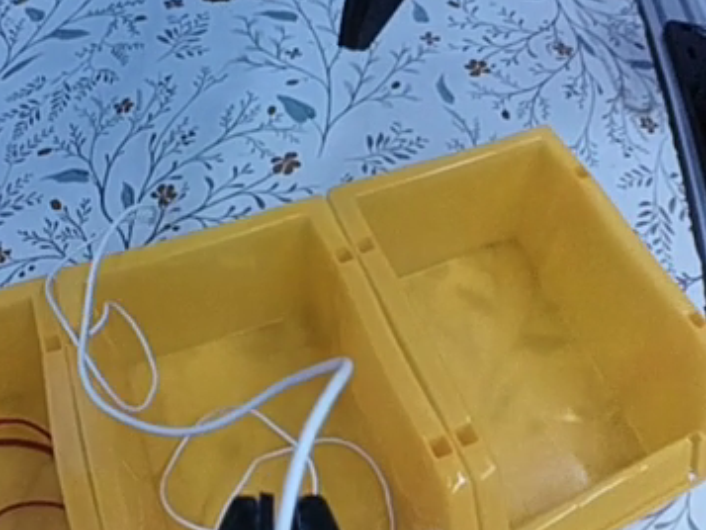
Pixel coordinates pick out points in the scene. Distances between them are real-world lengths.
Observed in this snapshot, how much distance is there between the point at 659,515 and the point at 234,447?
0.20 meters

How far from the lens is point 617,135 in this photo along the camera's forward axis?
42.7 centimetres

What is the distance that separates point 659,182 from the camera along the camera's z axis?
0.40 m

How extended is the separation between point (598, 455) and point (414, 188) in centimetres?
15.5

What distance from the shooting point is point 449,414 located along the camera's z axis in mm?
231

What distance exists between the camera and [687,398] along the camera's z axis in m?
0.27

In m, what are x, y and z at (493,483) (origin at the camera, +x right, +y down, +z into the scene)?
(0.049, 0.075, 0.221)

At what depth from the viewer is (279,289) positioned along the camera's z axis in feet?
1.03

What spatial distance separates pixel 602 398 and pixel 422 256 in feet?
0.39

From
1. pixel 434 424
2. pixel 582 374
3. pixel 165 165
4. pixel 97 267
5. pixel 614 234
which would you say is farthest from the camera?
pixel 165 165

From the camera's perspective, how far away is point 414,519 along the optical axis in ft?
0.88

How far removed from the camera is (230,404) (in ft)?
1.02

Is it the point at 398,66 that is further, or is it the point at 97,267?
the point at 398,66

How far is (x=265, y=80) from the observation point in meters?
0.45

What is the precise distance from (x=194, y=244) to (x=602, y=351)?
0.661 ft

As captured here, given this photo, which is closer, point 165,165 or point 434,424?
point 434,424

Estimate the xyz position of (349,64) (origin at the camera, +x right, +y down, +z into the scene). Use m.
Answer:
(-0.002, -0.141, 0.462)

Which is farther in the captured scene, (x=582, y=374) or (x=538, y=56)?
(x=538, y=56)

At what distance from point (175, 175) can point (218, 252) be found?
0.14 m

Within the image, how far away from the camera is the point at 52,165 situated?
1.308 ft

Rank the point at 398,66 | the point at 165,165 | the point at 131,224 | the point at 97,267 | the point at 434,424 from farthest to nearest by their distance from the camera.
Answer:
the point at 398,66 → the point at 165,165 → the point at 131,224 → the point at 97,267 → the point at 434,424

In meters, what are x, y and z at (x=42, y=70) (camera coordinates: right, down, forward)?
(-0.234, -0.144, 0.455)

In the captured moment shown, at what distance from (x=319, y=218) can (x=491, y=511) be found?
0.447ft
